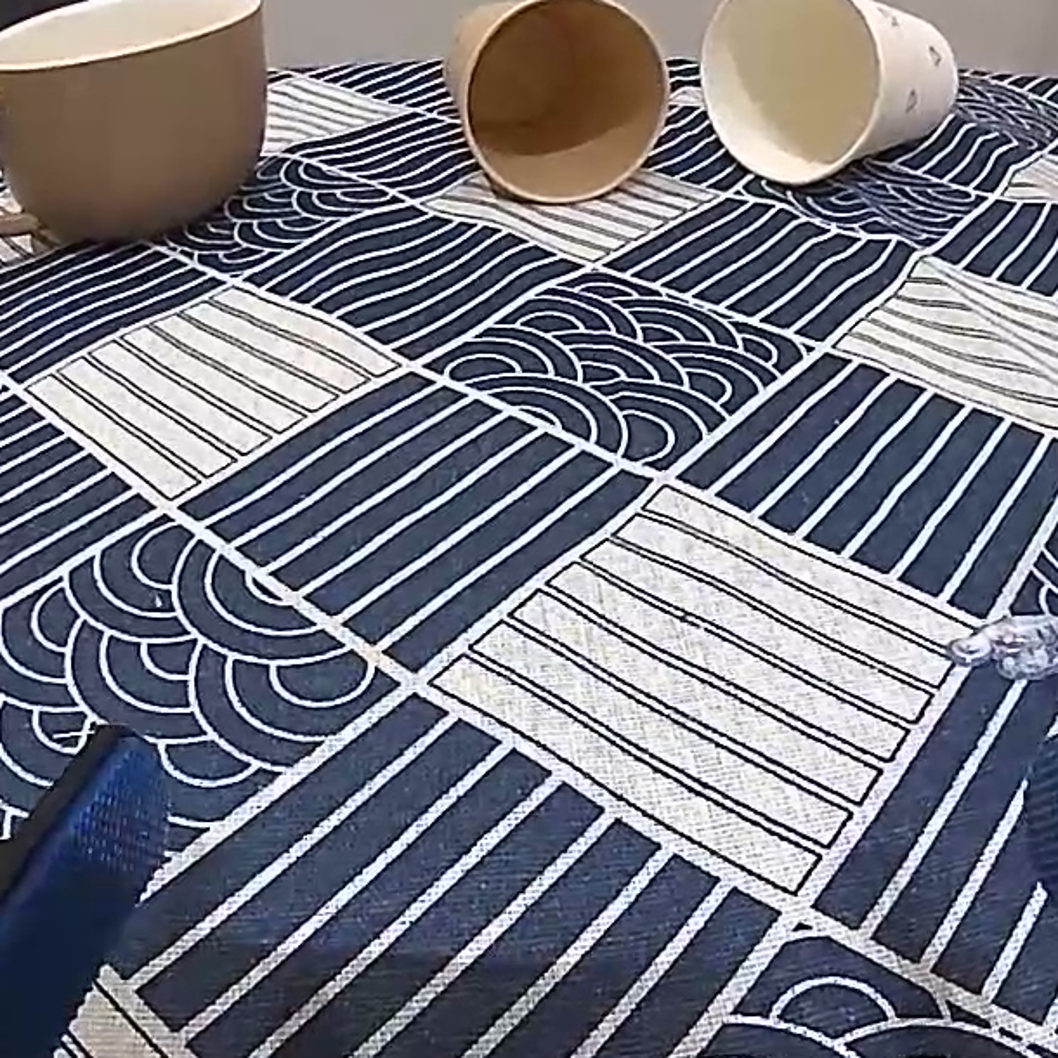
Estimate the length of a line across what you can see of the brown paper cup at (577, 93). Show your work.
True span ≈ 7.0 cm
Endpoints: (461, 120), (666, 74)
Span in pixels = √((666 - 461)² + (120 - 74)²) = 210 px
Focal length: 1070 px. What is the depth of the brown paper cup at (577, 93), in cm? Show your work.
Distance = focal length × true span / span in pixels = 1070 × 7.0 / 210 = 35.7 cm
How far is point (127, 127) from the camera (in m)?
0.288
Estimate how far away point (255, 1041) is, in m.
0.122
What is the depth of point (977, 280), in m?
0.312
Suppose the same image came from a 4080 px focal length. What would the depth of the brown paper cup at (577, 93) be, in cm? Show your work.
Distance = focal length × true span / span in pixels = 4080 × 7.0 / 210 = 136.0 cm
